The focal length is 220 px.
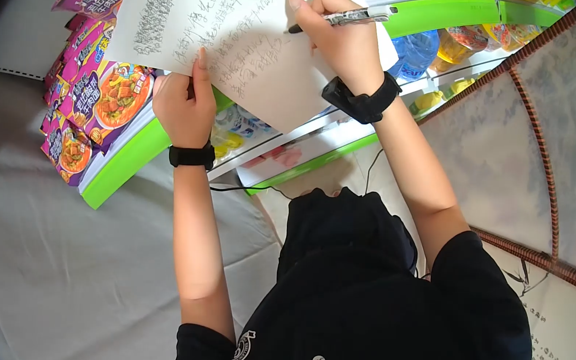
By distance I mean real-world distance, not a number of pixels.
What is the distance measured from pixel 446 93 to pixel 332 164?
2.729 ft

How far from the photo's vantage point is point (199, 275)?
0.271m

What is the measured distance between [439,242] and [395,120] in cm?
16.4

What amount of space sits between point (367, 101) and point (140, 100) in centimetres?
28.0

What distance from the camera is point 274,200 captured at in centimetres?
139.8

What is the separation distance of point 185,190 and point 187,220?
1.51 inches

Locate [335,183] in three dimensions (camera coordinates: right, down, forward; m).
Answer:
(0.283, 0.019, 1.330)

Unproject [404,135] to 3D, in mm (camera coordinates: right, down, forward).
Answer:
(129, -51, 223)

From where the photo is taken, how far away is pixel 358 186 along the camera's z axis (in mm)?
1295

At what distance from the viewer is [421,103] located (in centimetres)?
93.1

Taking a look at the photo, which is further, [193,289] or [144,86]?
[193,289]

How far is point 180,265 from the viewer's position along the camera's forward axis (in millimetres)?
271

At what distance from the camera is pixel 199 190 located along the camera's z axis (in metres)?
0.275

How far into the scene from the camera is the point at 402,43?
402 millimetres

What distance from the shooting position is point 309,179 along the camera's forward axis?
1.376m

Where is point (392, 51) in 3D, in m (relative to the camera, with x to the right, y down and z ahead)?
(0.137, -0.175, 0.241)

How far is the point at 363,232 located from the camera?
405mm

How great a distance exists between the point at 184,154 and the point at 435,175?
31.9 centimetres

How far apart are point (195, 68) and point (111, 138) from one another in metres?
0.190
